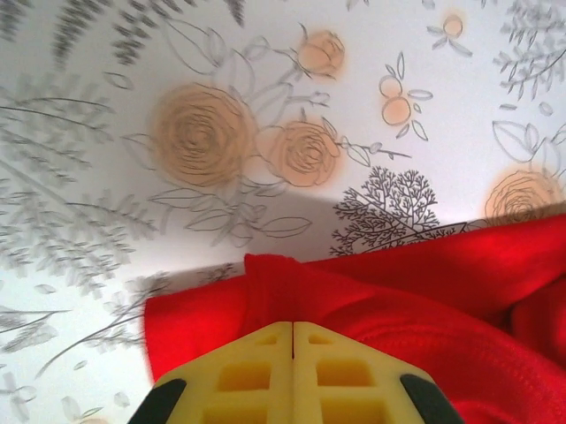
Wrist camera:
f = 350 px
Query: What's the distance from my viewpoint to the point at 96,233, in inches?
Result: The camera is 5.2 inches from the point at 96,233.
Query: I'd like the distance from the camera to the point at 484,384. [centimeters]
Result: The point at 484,384 sits about 12.1 centimeters away.
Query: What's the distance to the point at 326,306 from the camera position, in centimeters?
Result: Close to 12.5 centimeters.
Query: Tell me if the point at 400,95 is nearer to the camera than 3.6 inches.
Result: No.
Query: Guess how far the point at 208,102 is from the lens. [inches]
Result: 5.2 inches from the camera.
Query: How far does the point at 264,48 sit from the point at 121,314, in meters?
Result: About 0.120 meters apart.
